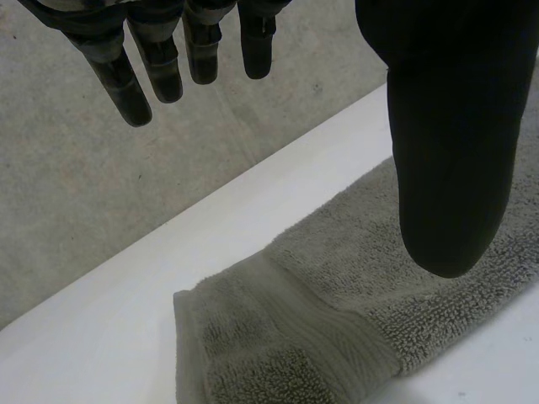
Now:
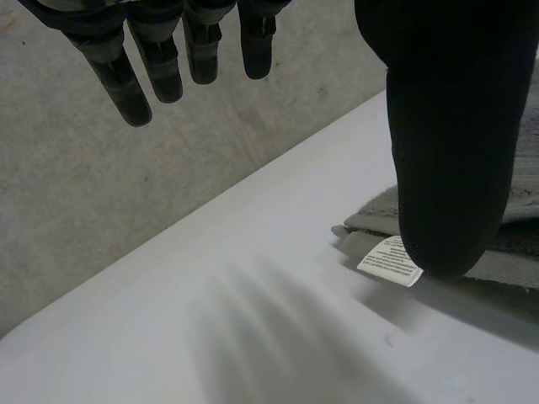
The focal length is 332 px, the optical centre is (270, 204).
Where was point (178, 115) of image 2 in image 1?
[172, 112]
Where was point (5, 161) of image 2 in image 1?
out of view
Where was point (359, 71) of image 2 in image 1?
[353, 68]
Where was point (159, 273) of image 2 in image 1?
[153, 269]
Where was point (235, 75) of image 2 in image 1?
[229, 71]
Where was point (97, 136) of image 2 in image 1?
[90, 132]
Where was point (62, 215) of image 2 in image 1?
[55, 212]
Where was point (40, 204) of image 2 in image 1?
[33, 200]
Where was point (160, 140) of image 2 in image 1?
[154, 137]
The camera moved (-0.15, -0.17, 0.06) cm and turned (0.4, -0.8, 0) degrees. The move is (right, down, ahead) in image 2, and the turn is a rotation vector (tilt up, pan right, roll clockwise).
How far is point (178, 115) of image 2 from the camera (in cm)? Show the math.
In image 1: (172, 112)
Lens distortion: small
Corrected for the turn = (172, 112) rotated by (-0.4, 0.8, 0) degrees = (177, 115)
Parallax in x = 177 − 178 = -1 px, too small to triangulate
Estimated depth ≈ 61.8 cm
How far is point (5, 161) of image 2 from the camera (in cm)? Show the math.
In image 1: out of view, so can't triangulate
Estimated depth ≈ 52.3 cm
